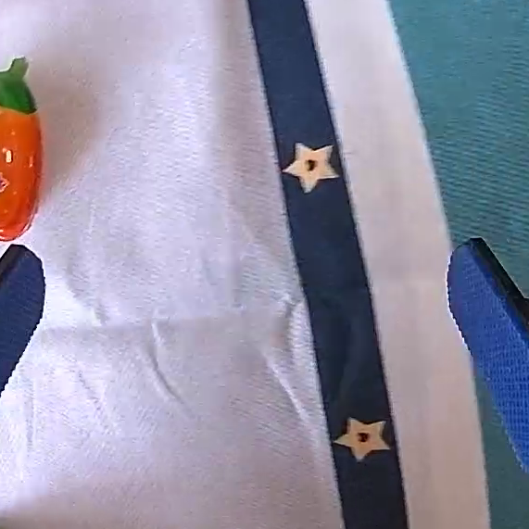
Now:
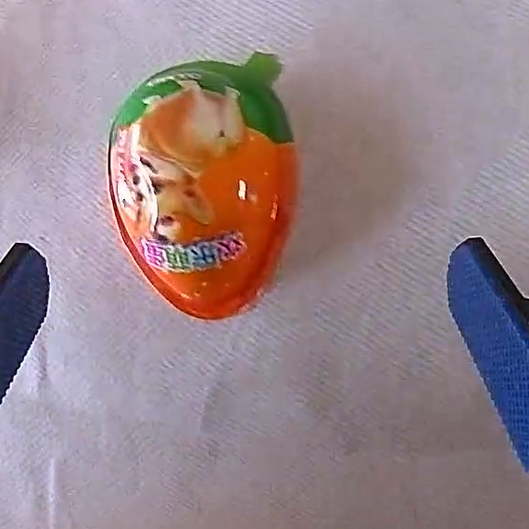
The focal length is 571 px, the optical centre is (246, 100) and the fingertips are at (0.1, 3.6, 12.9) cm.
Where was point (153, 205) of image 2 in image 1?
out of view
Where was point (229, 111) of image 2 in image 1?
out of view
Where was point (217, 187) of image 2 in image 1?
out of view
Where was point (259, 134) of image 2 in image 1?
[10, 110]
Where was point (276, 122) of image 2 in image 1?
[24, 100]
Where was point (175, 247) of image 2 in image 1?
out of view
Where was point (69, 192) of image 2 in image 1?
out of view
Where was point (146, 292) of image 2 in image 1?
out of view
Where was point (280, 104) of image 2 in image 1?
[27, 88]
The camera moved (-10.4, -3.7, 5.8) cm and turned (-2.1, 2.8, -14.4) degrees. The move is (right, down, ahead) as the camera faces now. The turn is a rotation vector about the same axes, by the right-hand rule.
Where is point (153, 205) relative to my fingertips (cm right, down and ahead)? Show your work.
In image 1: out of view, so can't triangulate
Depth ≈ 13.5 cm
Right of the camera = (x − centre x) × depth / focal length = (153 − 246) × 13.5 / 571 = -2.2 cm
Down from the camera = (y − centre y) × depth / focal length = (205 − 100) × 13.5 / 571 = 2.5 cm
Offset = (right, down, depth) − fingertips = (-2.2, 2.5, 13.5) − (0.1, 3.6, 12.9) = (-2.3, -1.1, 0.6) cm
Between the fingers? maybe
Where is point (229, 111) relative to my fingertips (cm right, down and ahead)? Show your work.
In image 1: out of view, so can't triangulate
Depth ≈ 14.2 cm
Right of the camera = (x − centre x) × depth / focal length = (229 − 246) × 14.2 / 571 = -0.4 cm
Down from the camera = (y − centre y) × depth / focal length = (111 − 100) × 14.2 / 571 = 0.3 cm
Offset = (right, down, depth) − fingertips = (-0.4, 0.3, 14.2) − (0.1, 3.6, 12.9) = (-0.5, -3.3, 1.3) cm
Between the fingers? no
